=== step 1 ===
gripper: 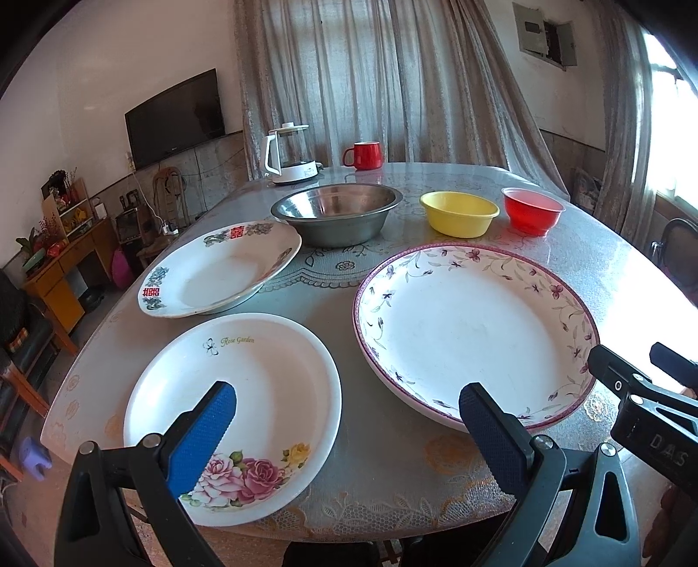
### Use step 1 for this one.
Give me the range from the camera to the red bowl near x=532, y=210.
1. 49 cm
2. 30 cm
2.

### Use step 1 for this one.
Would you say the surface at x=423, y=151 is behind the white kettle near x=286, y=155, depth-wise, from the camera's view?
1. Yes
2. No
1.

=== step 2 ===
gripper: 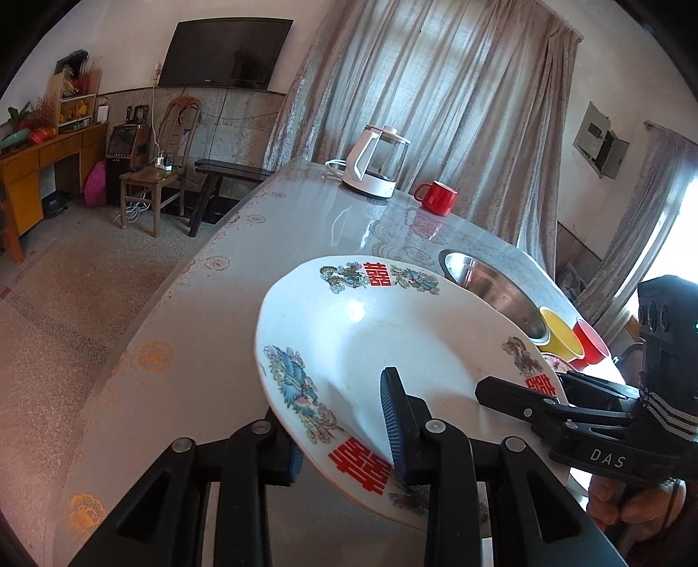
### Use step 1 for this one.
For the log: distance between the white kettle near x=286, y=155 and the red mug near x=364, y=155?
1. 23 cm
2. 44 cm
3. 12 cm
1.

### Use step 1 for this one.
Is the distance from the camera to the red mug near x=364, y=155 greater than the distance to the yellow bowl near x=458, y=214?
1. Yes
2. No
1.

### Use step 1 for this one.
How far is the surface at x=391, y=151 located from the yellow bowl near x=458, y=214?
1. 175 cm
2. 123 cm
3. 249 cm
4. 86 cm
1.

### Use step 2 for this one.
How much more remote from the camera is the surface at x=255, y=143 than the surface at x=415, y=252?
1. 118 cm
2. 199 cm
1.

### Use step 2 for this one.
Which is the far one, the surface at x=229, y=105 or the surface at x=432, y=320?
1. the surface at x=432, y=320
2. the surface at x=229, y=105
2.

